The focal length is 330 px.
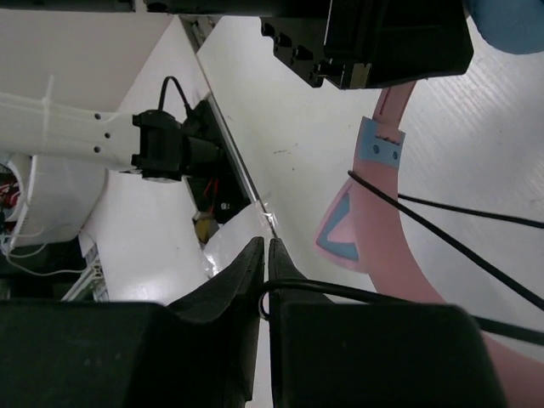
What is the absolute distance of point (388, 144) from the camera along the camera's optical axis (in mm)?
172

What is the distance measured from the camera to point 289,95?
1.445 ft

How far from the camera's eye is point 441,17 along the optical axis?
14.4 cm

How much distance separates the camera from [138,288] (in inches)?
26.78

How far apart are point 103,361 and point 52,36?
0.702m

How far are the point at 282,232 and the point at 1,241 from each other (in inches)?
28.92

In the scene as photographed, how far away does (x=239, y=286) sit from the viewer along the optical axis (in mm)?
89

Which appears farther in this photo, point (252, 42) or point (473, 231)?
point (252, 42)

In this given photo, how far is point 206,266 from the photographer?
53.5 cm

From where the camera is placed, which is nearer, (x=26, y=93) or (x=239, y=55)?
(x=239, y=55)

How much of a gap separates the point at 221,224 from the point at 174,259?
0.473 ft

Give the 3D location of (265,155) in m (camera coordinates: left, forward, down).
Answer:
(0.019, 0.465, -0.063)

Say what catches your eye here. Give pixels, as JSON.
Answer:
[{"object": "thin black cable", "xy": [446, 239]}, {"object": "pink headband", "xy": [387, 263]}]

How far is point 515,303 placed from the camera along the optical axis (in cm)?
27.7

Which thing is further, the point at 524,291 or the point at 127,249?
the point at 127,249

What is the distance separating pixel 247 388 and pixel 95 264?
2.866ft

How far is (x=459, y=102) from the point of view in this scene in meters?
0.309

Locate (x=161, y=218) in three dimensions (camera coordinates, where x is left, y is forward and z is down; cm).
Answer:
(22.4, 62.9, 3.3)
